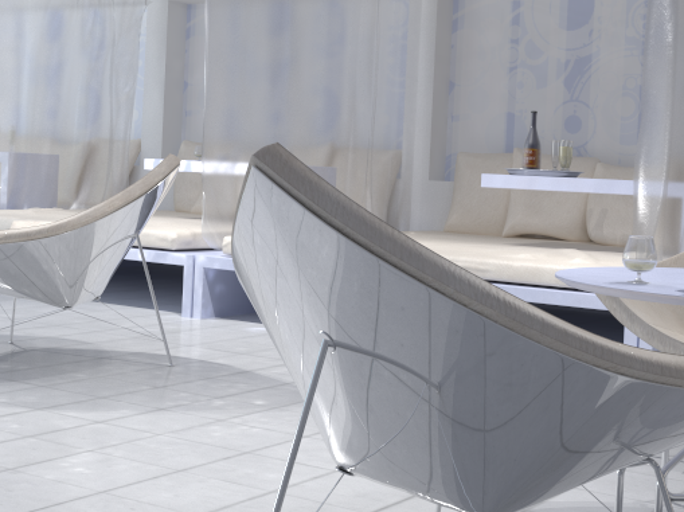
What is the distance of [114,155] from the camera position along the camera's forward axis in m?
8.34

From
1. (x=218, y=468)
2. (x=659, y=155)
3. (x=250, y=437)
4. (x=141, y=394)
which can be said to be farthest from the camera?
(x=659, y=155)

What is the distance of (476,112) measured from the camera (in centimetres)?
730

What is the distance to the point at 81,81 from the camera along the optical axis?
797 centimetres

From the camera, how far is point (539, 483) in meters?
1.75

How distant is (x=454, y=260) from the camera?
16.2 feet

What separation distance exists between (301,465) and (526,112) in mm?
4541

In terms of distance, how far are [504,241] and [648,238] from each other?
13.3 feet

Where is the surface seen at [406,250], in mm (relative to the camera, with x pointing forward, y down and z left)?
(1620, -8, -88)

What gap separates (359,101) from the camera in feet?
22.0

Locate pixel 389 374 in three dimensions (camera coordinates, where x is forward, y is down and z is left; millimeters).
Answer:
(1747, 172, -69)

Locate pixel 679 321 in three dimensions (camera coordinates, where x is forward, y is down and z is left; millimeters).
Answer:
(3340, 187, -955)

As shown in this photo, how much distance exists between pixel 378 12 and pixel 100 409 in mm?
3874

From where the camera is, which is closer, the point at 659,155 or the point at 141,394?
the point at 141,394

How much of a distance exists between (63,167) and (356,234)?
21.4 ft

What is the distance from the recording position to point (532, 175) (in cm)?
567

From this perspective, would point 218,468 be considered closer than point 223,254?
Yes

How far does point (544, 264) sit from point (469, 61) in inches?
113

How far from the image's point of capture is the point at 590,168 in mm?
6629

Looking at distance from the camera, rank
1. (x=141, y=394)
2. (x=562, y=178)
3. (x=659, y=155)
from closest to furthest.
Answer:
(x=141, y=394) → (x=659, y=155) → (x=562, y=178)

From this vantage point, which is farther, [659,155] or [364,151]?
[364,151]

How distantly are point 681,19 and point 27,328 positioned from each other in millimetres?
2989

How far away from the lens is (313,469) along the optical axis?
292 cm
